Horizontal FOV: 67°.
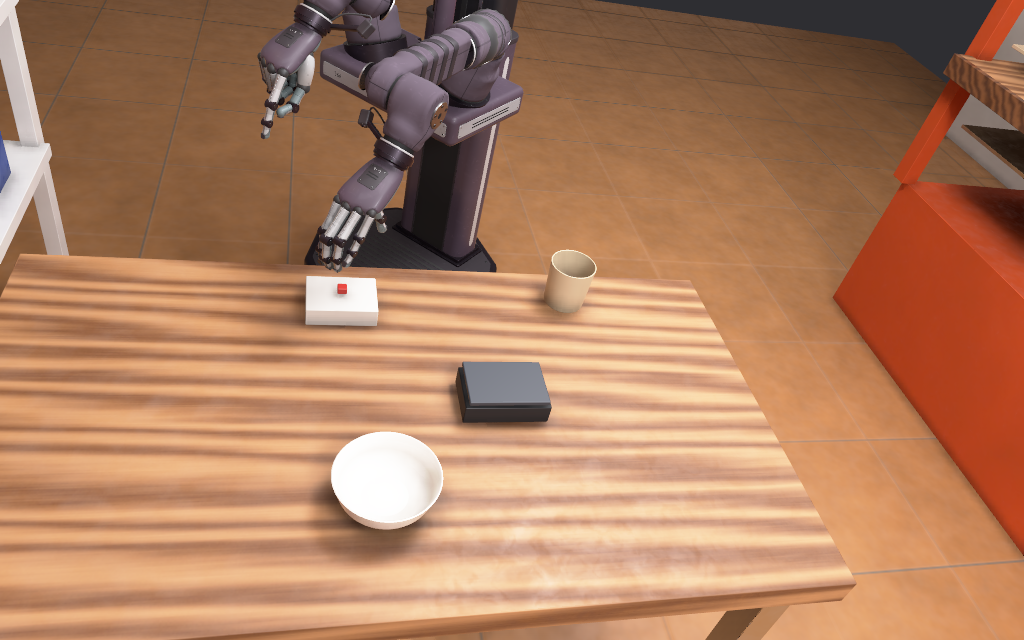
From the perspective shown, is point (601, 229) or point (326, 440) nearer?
point (326, 440)

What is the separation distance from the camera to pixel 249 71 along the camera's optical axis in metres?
3.74

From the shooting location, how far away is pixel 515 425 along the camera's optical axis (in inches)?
48.31

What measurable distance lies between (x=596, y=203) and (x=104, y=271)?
244.3cm

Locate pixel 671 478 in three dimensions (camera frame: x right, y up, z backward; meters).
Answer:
(0.250, -0.248, -1.208)

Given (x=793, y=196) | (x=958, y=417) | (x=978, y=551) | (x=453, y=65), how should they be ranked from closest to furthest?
1. (x=453, y=65)
2. (x=978, y=551)
3. (x=958, y=417)
4. (x=793, y=196)

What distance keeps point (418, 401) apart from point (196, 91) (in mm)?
2861

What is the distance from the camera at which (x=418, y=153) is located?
2362mm

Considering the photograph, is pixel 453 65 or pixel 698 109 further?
pixel 698 109

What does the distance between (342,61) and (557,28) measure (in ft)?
11.04

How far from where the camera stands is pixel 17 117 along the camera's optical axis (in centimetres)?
191.1

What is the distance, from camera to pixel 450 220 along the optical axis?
2.42 meters

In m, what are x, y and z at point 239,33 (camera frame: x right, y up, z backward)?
(-1.424, 1.497, -4.035)

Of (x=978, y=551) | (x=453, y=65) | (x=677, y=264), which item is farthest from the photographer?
(x=677, y=264)

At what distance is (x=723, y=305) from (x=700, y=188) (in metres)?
0.91

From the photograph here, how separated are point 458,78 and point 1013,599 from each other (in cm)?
214.9

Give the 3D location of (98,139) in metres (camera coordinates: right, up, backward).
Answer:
(-1.644, 0.718, -3.069)

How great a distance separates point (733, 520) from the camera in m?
1.17

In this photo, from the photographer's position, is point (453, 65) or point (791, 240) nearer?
point (453, 65)

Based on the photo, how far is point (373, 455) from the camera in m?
1.10

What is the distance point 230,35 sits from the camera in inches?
157.34

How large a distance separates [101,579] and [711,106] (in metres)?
4.29

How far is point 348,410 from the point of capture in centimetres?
118.3
